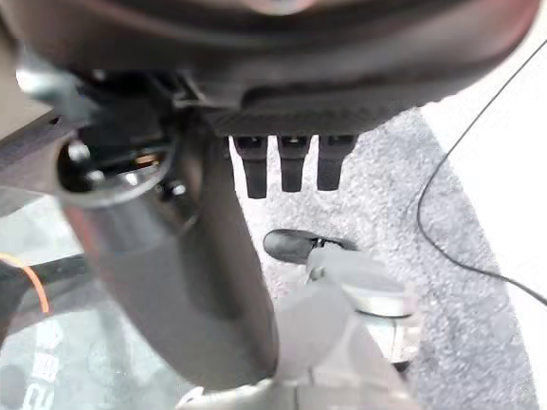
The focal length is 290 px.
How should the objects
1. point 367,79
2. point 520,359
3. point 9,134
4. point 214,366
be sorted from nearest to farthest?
point 367,79 → point 214,366 → point 520,359 → point 9,134

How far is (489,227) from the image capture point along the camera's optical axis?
1.795 feet

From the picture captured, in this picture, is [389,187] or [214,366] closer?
[214,366]

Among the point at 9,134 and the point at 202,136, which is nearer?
the point at 202,136

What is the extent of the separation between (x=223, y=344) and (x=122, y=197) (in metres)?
0.048

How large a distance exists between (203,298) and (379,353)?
9.0cm

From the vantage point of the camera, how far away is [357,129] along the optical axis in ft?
0.264

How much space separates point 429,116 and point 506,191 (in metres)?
0.198

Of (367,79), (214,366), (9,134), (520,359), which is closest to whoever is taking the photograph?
(367,79)

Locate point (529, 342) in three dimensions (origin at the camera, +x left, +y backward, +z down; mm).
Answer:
(-464, -524, 249)

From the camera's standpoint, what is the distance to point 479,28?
0.046 meters

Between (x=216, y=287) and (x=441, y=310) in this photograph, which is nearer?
(x=216, y=287)

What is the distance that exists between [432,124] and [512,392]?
0.517m

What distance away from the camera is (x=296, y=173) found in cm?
15.0

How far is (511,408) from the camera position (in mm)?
519

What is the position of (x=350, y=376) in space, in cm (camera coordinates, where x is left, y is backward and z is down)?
(-2.7, -9.9, 6.0)

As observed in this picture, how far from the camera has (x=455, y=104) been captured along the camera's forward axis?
1.885ft

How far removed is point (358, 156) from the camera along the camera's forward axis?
0.587 metres

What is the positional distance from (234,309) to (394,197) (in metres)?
0.559

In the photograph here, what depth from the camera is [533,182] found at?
546 mm

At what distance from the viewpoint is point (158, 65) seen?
0.158 ft

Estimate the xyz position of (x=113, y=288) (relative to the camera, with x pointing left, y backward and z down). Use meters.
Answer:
(0.036, -0.062, 0.019)

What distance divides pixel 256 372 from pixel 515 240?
0.635m
